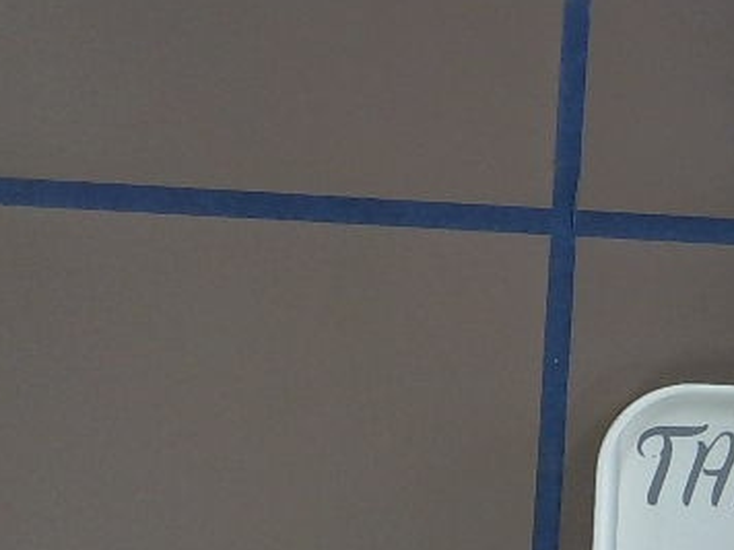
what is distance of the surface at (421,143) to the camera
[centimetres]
35.7 cm
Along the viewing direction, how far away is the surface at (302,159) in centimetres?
35.9 cm
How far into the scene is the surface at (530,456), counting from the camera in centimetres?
35.6 cm
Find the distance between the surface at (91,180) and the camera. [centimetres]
36.2 cm
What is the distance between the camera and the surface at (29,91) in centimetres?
36.2 cm
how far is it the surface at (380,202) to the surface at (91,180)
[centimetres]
10.5 cm
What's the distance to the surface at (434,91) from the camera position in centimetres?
35.6 cm
